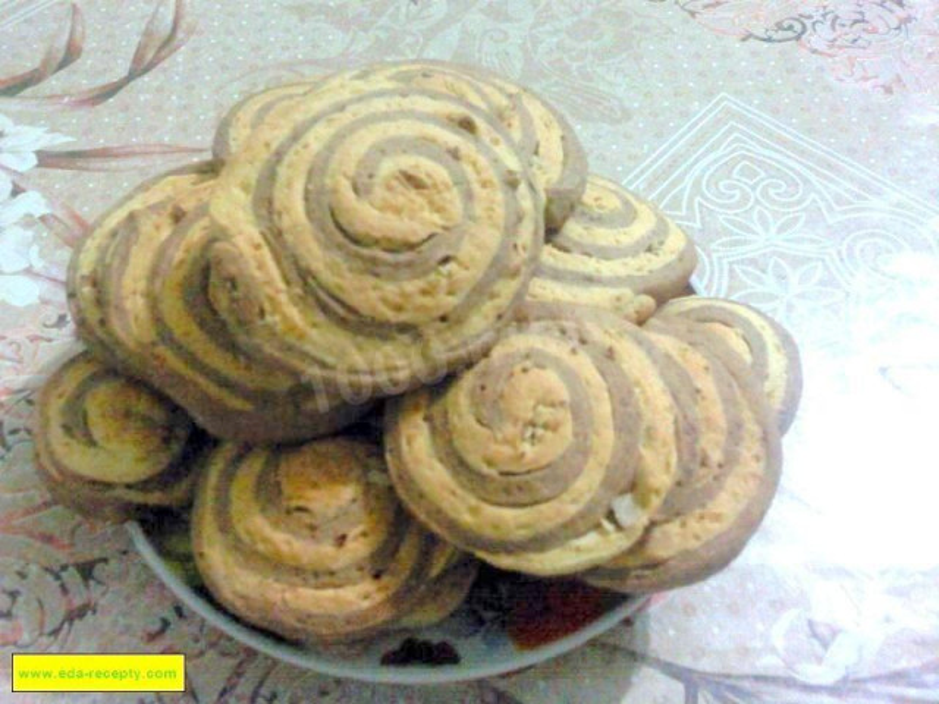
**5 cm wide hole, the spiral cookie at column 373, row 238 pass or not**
No.

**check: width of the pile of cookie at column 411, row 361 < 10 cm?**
No.

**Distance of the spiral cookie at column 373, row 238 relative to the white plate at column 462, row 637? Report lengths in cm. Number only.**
12.9

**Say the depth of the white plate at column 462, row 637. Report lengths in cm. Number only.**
40.9

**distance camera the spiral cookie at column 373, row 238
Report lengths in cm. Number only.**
36.9

